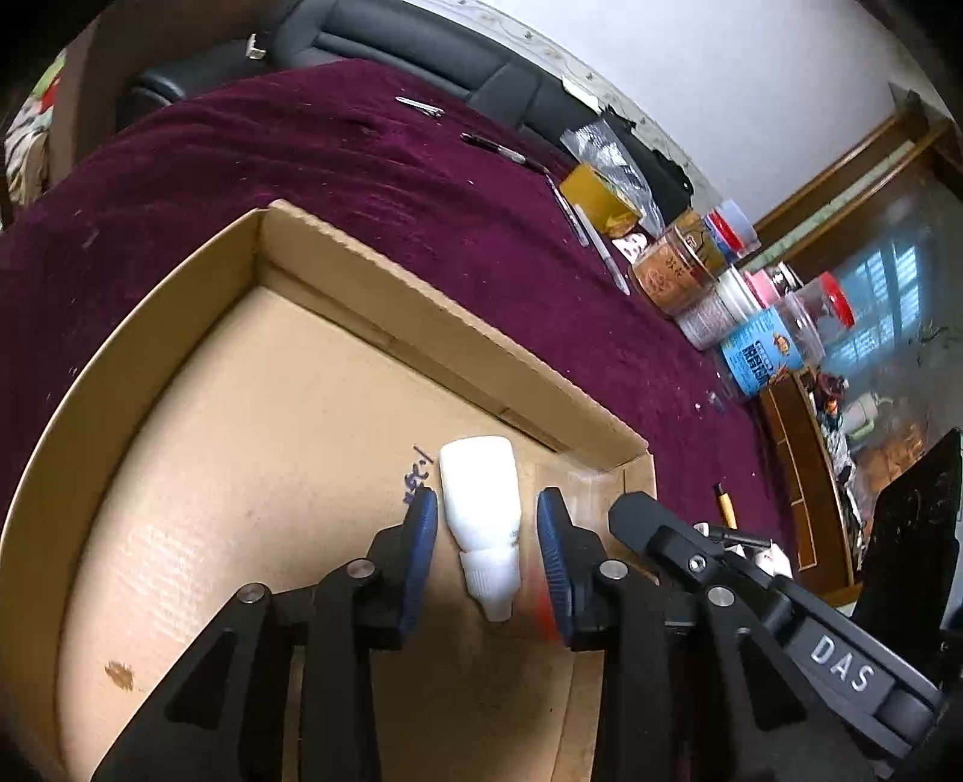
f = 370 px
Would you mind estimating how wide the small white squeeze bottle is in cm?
2.3 cm
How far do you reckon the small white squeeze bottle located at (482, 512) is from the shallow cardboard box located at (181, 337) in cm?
11.2 cm
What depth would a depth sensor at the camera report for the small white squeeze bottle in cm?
11.3 cm
